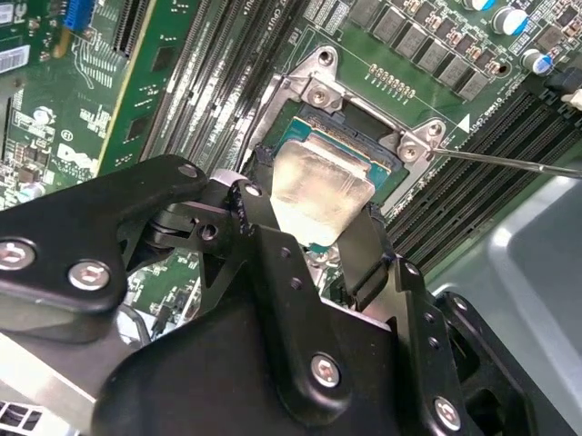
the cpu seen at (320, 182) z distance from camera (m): 0.142
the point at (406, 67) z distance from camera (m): 0.139
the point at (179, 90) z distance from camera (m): 0.146
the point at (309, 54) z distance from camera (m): 0.138
